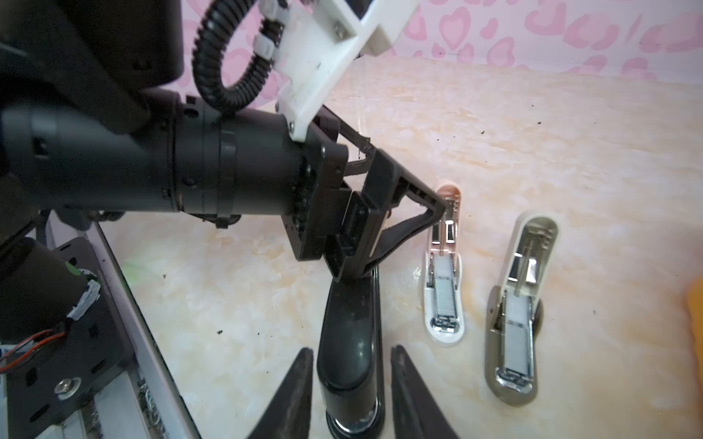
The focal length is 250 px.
- If one sentence says the small beige open stapler @ <517, 322> is not left of centre and another says the small beige open stapler @ <517, 322> is not right of centre, which sentence is correct, the second or the first?
= the first
- Suppose a fan blew on the small beige open stapler @ <517, 322> from the side that faces the centre of the picture. Which way would it get pushed, left or right?
= right
